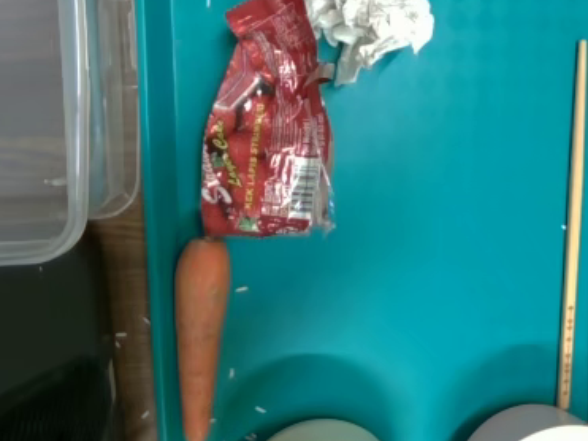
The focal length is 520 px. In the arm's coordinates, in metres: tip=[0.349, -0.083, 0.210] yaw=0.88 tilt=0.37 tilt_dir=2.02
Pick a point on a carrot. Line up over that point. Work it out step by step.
Carrot: pixel (203, 264)
Spot straight below the gripper: (299, 218)
Gap right in the image: about -0.051 m
Gap up in the image: about -0.023 m
Image right, in the arm's axes = (cos(yaw), sin(yaw)) = (cos(0.88), sin(0.88)) = (0.637, 0.771)
Image up, in the arm's axes = (-sin(yaw), cos(yaw)) = (-0.771, 0.637)
Move = gap right * image right + gap up * image up = -0.051 * (0.637, 0.771) + (-0.023) * (-0.771, 0.637) = (-0.015, -0.054) m
Target = tip + move = (0.349, -0.083) + (-0.015, -0.054) = (0.334, -0.137) m
Distance to move = sqrt((-0.015)^2 + (-0.054)^2) = 0.056 m
Already lined up (within 0.02 m)? 0.056 >= 0.02, so no
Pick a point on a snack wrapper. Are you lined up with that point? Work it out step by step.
Snack wrapper: pixel (267, 141)
Spot straight below the gripper: (299, 218)
Gap right in the image: about -0.017 m
Gap up in the image: about 0.042 m
Image right, in the arm's axes = (cos(yaw), sin(yaw)) = (cos(0.88), sin(0.88)) = (0.637, 0.771)
Image up, in the arm's axes = (-sin(yaw), cos(yaw)) = (-0.771, 0.637)
Move = gap right * image right + gap up * image up = -0.017 * (0.637, 0.771) + 0.042 * (-0.771, 0.637) = (-0.043, 0.014) m
Target = tip + move = (0.349, -0.083) + (-0.043, 0.014) = (0.306, -0.069) m
Distance to move = sqrt((-0.043)^2 + 0.014^2) = 0.045 m
Lined up (within 0.02 m)? 0.045 >= 0.02, so no
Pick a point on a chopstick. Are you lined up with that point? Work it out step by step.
Chopstick: pixel (566, 351)
Spot straight below the gripper: (299, 218)
Gap right in the image: about 0.178 m
Gap up in the image: about -0.096 m
Image right, in the arm's axes = (cos(yaw), sin(yaw)) = (cos(0.88), sin(0.88)) = (0.637, 0.771)
Image up, in the arm's axes = (-sin(yaw), cos(yaw)) = (-0.771, 0.637)
Move = gap right * image right + gap up * image up = 0.178 * (0.637, 0.771) + (-0.096) * (-0.771, 0.637) = (0.187, 0.076) m
Target = tip + move = (0.349, -0.083) + (0.187, 0.076) = (0.536, -0.007) m
Distance to move = sqrt(0.187^2 + 0.076^2) = 0.202 m
Lined up (within 0.02 m)? 0.202 >= 0.02, so no
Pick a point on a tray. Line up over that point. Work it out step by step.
Tray: pixel (390, 333)
Spot straight below the gripper: (299, 218)
Gap right in the image: about 0.059 m
Gap up in the image: about -0.079 m
Image right, in the arm's axes = (cos(yaw), sin(yaw)) = (cos(0.88), sin(0.88)) = (0.637, 0.771)
Image up, in the arm's axes = (-sin(yaw), cos(yaw)) = (-0.771, 0.637)
Move = gap right * image right + gap up * image up = 0.059 * (0.637, 0.771) + (-0.079) * (-0.771, 0.637) = (0.098, -0.005) m
Target = tip + move = (0.349, -0.083) + (0.098, -0.005) = (0.447, -0.088) m
Distance to move = sqrt(0.098^2 + (-0.005)^2) = 0.098 m
Already lined up (within 0.02 m)? 0.098 >= 0.02, so no
